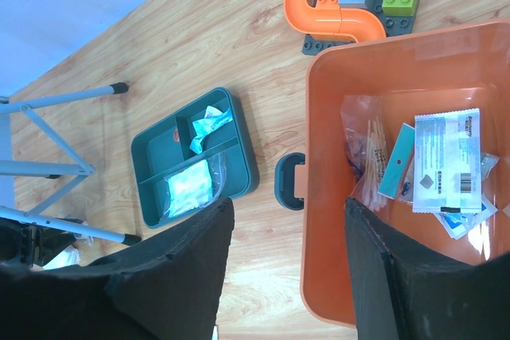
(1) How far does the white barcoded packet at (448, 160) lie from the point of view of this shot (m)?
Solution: Maybe 0.291 metres.
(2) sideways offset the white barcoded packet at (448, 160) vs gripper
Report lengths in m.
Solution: About 0.150 metres to the right.
